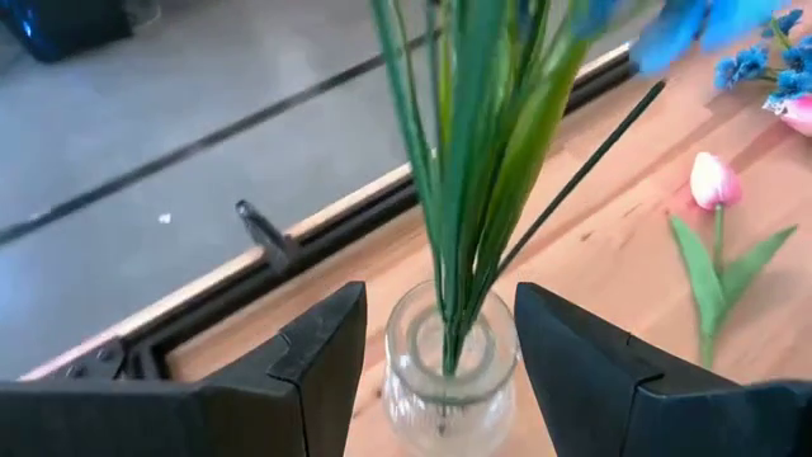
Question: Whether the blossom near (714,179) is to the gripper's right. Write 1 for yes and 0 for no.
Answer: 1

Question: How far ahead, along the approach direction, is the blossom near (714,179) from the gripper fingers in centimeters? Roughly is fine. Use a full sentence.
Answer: The fingertips would come level with the blossom near (714,179) after a forward move of 22 centimetres.

